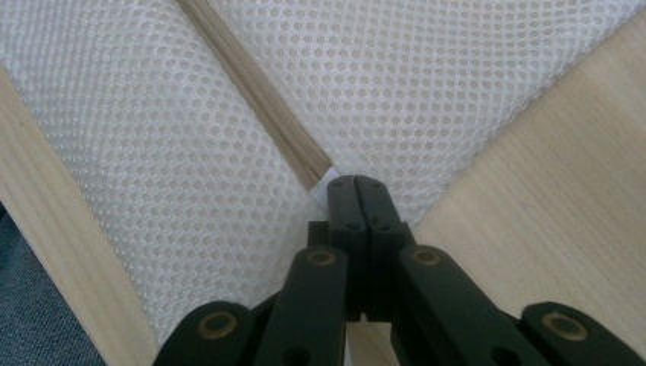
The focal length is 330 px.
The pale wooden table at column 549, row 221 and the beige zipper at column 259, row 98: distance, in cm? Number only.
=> 11.5
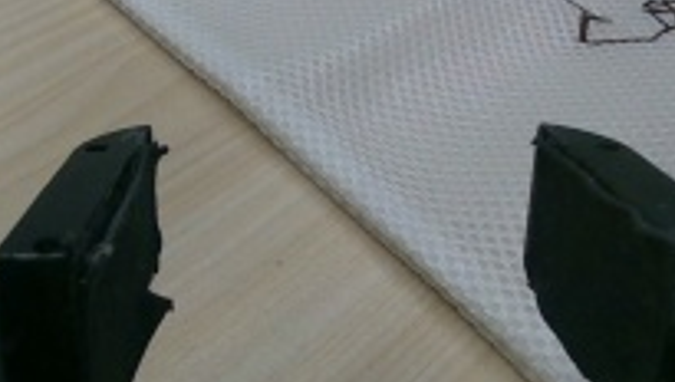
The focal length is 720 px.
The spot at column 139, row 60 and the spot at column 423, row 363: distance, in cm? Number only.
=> 12.8
